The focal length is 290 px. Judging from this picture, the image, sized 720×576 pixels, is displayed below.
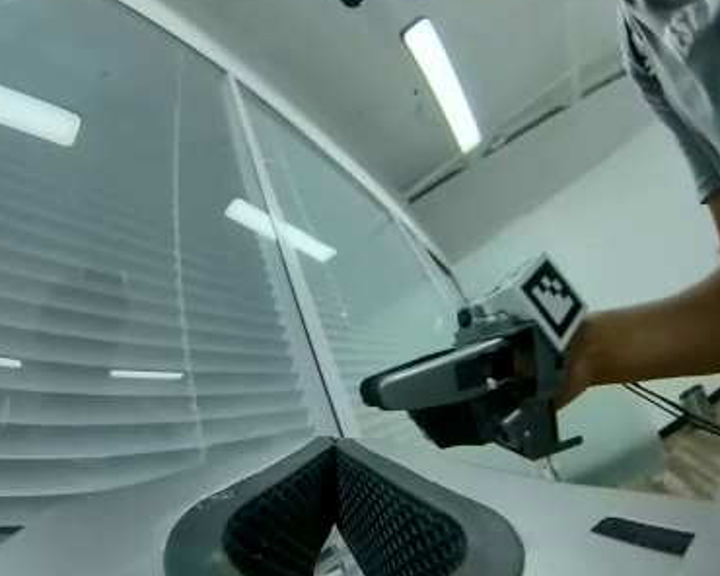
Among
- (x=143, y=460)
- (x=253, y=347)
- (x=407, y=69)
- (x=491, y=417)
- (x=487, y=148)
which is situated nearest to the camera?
(x=143, y=460)

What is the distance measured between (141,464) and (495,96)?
3.43 m

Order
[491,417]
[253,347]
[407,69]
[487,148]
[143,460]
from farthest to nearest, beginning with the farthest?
[487,148]
[407,69]
[253,347]
[491,417]
[143,460]

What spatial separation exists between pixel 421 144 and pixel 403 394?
3.18 metres

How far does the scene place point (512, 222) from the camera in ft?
8.52

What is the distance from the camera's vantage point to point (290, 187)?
0.71m

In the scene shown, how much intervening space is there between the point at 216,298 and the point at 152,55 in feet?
2.28

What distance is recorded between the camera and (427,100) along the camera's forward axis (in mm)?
2441

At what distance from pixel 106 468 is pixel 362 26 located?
2627 millimetres

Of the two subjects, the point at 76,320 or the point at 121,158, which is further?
the point at 121,158

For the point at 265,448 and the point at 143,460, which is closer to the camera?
the point at 143,460

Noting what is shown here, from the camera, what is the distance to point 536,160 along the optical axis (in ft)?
8.48

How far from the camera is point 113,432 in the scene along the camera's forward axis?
0.550 feet

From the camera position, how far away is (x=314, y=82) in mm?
2049

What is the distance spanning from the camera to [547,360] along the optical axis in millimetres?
215

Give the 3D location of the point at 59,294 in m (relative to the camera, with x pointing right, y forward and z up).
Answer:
(-0.257, 0.177, -0.004)

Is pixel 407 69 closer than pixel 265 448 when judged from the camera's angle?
No

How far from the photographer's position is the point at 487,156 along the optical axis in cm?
284.1

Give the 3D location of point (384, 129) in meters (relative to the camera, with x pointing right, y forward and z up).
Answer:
(0.254, 2.629, 1.511)

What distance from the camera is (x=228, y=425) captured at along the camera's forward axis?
0.845ft

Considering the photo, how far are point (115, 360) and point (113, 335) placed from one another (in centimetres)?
2.4

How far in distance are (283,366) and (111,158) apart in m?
0.37

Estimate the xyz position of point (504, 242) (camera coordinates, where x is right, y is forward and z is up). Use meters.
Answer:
(1.334, 2.594, 0.421)
